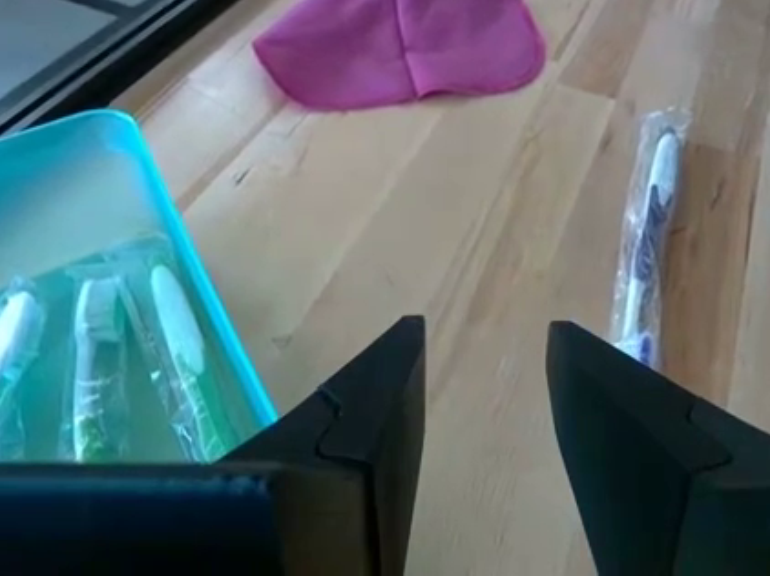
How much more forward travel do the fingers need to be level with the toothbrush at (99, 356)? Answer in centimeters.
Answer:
around 11.1 cm
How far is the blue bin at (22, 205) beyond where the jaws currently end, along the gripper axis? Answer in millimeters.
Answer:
around 151 mm
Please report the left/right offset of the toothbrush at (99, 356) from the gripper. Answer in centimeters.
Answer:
left: 14.6 cm
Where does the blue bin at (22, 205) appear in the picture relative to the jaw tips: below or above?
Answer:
above
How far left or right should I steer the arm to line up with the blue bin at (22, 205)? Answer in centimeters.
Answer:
left: 19.1 cm
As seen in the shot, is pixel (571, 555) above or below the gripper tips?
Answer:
below
